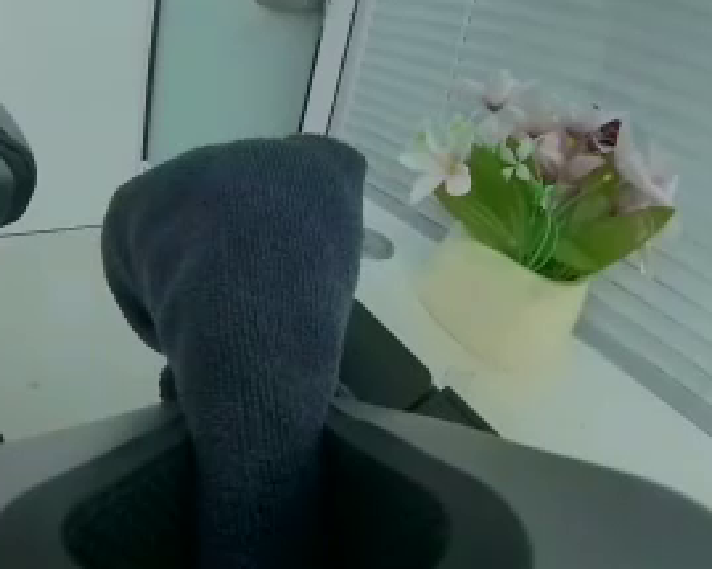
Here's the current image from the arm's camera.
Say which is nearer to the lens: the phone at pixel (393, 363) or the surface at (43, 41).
the phone at pixel (393, 363)
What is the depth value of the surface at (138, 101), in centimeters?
110.3 cm
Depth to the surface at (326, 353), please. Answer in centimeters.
9.7 cm
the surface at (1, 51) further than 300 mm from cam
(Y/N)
Y
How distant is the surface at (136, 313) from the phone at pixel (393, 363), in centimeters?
8.1 cm
